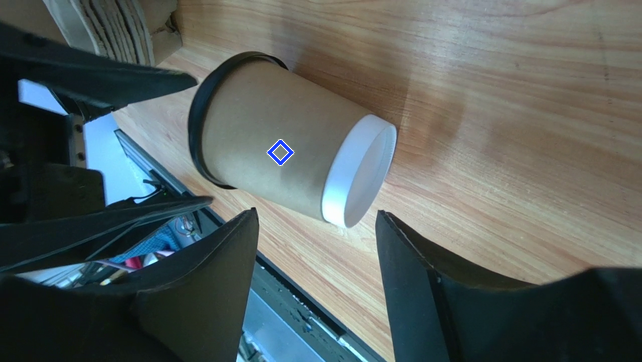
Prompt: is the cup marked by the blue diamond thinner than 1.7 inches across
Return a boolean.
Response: false

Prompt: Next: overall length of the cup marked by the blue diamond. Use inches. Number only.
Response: 4.4

